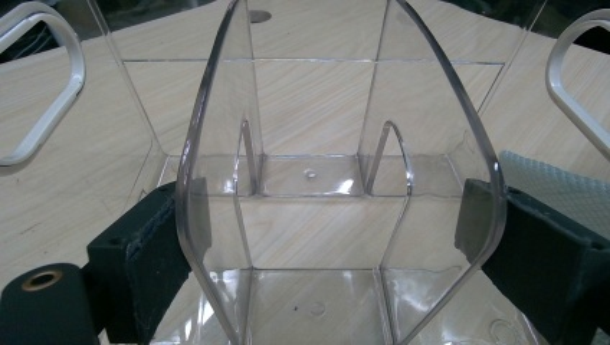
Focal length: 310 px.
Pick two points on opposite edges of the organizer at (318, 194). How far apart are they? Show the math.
Physical size ≈ 7.5 cm
Edges: (179, 172), (499, 172)
Size in pixels = 499 − 179 = 320 px
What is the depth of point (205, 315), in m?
0.176
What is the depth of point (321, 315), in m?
0.177
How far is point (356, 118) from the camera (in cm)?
29.2
